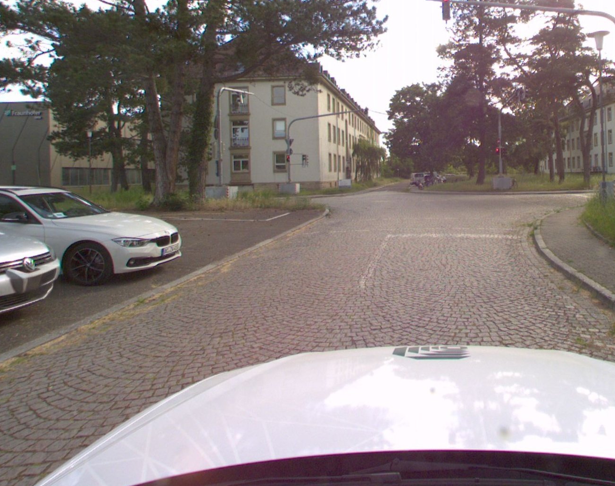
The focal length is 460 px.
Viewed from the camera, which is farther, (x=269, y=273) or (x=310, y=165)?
(x=310, y=165)

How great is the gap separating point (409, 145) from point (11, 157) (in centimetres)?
4228

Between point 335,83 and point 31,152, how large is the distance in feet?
109

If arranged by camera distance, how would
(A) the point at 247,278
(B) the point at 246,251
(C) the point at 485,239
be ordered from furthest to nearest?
(B) the point at 246,251, (C) the point at 485,239, (A) the point at 247,278

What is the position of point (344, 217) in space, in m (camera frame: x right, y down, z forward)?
(1.46, -0.94, 17.65)

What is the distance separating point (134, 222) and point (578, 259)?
7354mm

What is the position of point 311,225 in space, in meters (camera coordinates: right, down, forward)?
(0.20, -0.56, 15.69)

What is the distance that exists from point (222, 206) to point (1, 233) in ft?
50.0

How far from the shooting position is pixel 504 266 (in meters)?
7.24

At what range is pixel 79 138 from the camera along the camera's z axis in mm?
44155

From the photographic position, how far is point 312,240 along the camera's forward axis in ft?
38.0

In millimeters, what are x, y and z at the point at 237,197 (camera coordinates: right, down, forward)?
(-3360, -2344, 24921)

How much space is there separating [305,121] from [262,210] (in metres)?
29.5

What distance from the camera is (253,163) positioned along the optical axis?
50.2m

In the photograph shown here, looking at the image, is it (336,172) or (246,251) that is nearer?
(246,251)

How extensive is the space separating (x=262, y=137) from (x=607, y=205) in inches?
1678

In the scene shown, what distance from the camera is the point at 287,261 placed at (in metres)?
8.96

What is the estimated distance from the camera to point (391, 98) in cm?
5652

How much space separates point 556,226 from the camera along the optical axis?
35.8ft

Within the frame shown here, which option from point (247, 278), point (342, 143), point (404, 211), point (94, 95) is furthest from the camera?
point (342, 143)

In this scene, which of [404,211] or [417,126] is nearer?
[404,211]

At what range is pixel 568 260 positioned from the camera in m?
6.85

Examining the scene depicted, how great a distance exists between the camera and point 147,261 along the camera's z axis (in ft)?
26.9
